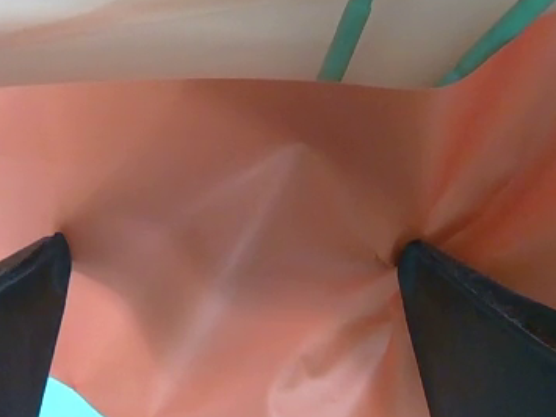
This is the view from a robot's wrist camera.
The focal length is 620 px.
fingertips—the orange paper at (238, 215) distance?

0.5 inches

